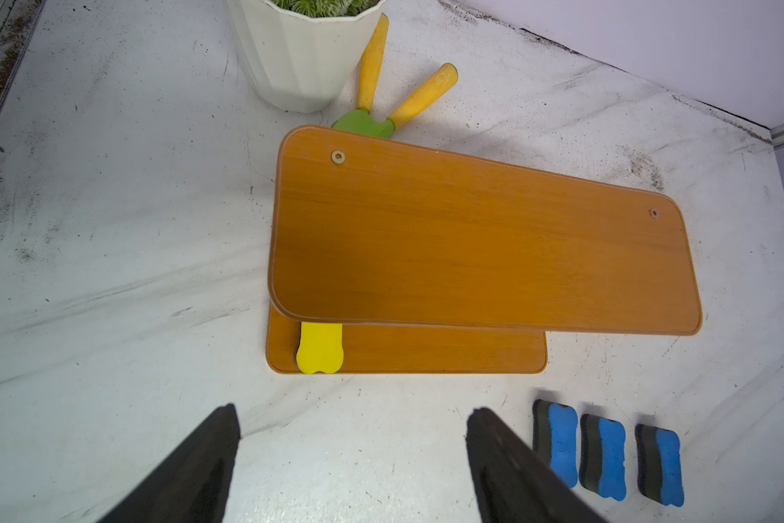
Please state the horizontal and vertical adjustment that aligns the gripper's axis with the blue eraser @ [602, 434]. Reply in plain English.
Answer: Aligning the claw with the blue eraser @ [602, 434] in gripper coordinates takes 0.260 meters right and 0.216 meters down.
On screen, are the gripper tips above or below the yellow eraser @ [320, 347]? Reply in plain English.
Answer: The gripper tips appear below the yellow eraser @ [320, 347] in the picture.
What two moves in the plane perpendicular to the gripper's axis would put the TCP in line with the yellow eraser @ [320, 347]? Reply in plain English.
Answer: The in-plane displacement from the gripper axis to the yellow eraser @ [320, 347] amounts to 0.030 meters left and 0.092 meters down.
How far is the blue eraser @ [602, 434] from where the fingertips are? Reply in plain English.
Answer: The blue eraser @ [602, 434] sits 0.366 meters from the gripper's fingertips.
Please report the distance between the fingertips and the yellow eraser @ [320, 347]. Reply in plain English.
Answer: Right now, the yellow eraser @ [320, 347] is 0.162 meters from the gripper tips.
